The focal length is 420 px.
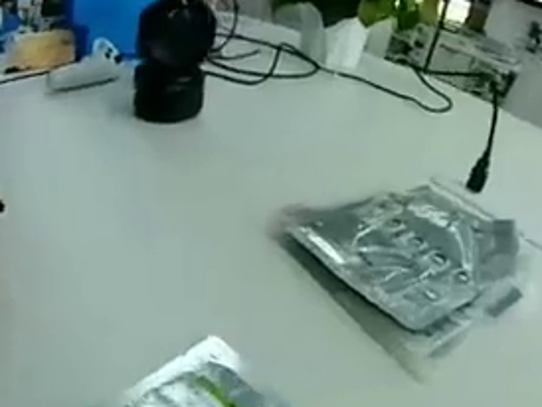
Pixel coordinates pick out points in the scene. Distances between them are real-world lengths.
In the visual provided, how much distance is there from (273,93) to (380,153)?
21.5cm

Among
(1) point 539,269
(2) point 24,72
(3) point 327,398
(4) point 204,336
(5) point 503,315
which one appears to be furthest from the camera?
(2) point 24,72

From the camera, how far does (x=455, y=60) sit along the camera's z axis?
3.792m

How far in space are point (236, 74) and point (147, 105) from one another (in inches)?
10.66

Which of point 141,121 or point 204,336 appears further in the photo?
point 141,121

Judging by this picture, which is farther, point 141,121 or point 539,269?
point 141,121

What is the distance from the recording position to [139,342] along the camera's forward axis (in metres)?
0.199

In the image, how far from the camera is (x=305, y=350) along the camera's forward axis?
20.5 centimetres

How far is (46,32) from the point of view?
2.003 ft

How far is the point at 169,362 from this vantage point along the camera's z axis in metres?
0.190

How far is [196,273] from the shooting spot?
0.817 feet

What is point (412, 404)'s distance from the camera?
17.8 centimetres

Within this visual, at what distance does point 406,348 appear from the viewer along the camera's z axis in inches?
8.27

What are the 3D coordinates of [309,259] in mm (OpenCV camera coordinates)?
(25, 37, 270)

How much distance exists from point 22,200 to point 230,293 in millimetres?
197

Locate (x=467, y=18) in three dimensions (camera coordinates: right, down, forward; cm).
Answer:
(255.0, -264.6, 492.4)

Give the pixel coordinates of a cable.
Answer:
(483,162)

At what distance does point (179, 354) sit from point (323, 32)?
0.781m
